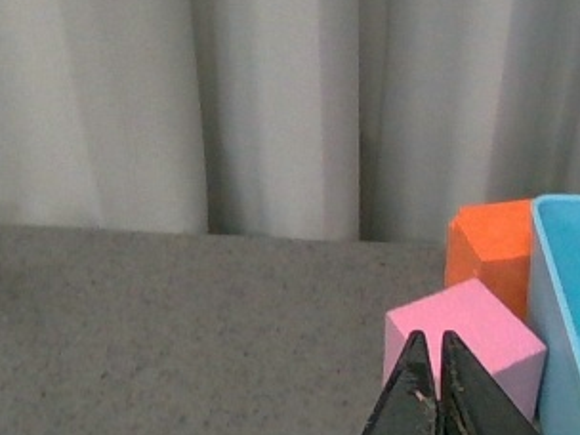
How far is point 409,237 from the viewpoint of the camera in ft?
1.947

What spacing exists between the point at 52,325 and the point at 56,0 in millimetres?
200

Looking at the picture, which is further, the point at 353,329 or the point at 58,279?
the point at 58,279

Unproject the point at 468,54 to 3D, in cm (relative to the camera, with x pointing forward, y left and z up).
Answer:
(48.6, -11.7, 10.7)

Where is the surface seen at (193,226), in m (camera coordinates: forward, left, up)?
(0.571, 0.070, -0.006)

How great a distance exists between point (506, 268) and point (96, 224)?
30.6cm

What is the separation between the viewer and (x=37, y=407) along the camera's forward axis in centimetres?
43.7

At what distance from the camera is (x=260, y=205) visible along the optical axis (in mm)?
572

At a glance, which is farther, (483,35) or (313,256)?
(313,256)

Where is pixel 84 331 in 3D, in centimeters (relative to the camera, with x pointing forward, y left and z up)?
(48.5, 12.6, -7.0)

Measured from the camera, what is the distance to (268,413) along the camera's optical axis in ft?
1.390

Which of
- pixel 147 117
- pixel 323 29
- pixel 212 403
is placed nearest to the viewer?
pixel 212 403

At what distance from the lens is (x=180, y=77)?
50.4cm

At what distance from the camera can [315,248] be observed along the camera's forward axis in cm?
54.3

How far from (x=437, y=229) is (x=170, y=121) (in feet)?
0.709

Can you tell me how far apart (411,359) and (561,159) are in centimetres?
51.1

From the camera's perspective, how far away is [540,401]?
379mm

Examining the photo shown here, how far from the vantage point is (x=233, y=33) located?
0.499 metres

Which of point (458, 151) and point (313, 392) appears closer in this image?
point (313, 392)

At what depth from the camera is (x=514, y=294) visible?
0.424m

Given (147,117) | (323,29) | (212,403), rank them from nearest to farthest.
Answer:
(212,403), (323,29), (147,117)

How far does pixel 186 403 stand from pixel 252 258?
13.1cm

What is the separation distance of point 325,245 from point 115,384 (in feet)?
0.574
